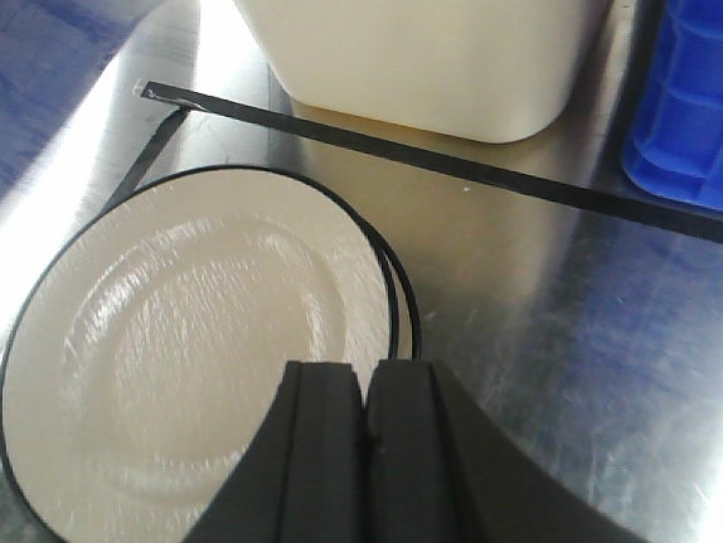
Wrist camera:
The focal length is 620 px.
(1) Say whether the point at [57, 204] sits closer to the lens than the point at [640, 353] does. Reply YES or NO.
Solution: NO.
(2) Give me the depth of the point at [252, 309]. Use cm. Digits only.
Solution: 37.5
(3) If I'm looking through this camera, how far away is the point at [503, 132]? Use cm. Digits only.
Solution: 42.7
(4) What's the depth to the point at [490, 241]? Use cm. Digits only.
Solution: 41.7
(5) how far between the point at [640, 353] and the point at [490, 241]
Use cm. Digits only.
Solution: 11.3
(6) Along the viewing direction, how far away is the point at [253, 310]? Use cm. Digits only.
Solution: 37.4
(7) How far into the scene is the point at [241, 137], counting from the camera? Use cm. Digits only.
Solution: 51.5
